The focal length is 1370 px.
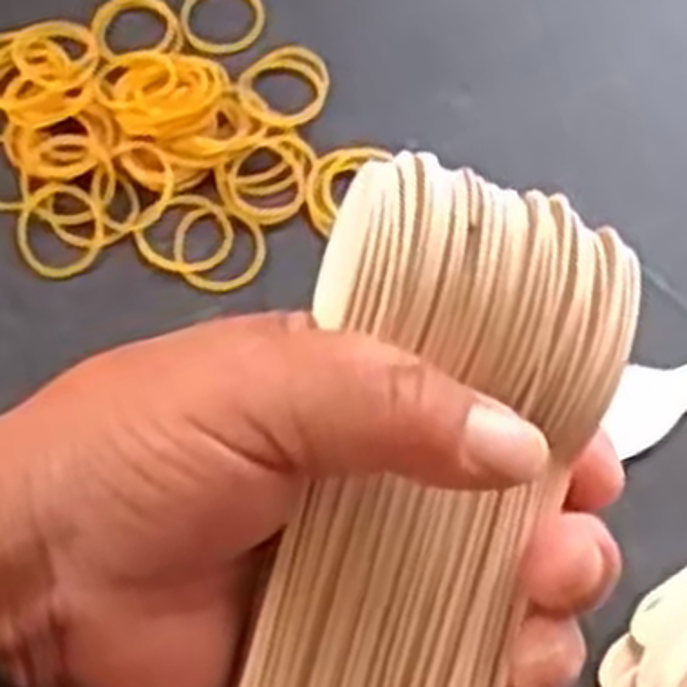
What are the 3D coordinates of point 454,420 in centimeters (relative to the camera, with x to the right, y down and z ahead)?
(2.0, 1.4, 24.5)

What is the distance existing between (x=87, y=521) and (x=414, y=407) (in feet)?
0.205

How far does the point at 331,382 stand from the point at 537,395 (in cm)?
4.7

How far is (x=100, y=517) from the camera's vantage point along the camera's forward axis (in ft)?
0.807

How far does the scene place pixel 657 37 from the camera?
1.537 feet

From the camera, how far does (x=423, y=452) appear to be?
24.4 cm

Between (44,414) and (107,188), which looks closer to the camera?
(44,414)

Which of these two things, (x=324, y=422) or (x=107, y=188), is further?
(x=107, y=188)

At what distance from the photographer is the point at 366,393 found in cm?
24.1

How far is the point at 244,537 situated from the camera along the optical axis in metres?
0.252

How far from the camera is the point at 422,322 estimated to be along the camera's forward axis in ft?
0.840

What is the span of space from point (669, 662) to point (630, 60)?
206 mm

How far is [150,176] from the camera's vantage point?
44.3 cm

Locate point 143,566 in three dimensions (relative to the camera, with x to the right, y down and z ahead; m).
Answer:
(-0.036, 0.040, 0.248)

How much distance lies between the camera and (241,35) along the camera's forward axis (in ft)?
1.552

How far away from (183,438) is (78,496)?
2.3cm

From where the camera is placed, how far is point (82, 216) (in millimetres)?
439

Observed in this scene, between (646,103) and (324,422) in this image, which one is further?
(646,103)

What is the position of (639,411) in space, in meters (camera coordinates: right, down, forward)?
(0.088, 0.020, 0.408)

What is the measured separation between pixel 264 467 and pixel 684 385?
0.686ft

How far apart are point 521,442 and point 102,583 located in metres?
0.081
